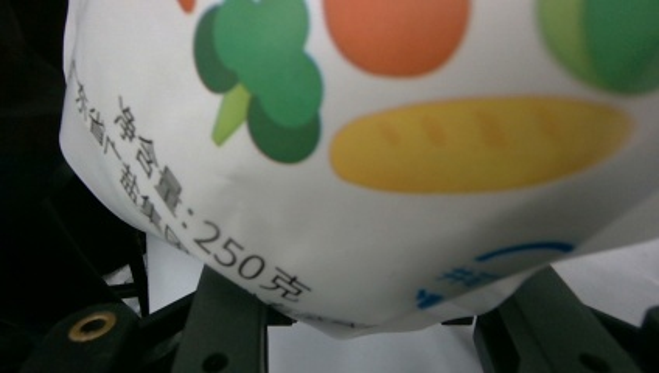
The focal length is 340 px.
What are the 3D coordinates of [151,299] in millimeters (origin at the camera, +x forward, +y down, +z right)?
(200, 67, -105)

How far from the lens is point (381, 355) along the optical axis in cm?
11.7

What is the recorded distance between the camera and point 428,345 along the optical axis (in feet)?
0.370

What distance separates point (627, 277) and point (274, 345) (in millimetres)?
124

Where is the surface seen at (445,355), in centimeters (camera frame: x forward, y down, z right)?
(10.9, 5.5, 3.8)

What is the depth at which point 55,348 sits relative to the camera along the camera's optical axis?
0.056m

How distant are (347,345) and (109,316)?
0.086m

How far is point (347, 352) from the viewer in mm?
123

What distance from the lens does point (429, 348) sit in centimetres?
11.2

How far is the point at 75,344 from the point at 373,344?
0.301ft

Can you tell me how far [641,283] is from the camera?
0.322 ft

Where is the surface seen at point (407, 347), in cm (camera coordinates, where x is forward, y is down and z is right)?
(11.5, 5.5, 2.7)

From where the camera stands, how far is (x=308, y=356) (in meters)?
0.129

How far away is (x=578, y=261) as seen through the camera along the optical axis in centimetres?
10.9

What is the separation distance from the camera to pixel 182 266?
203mm
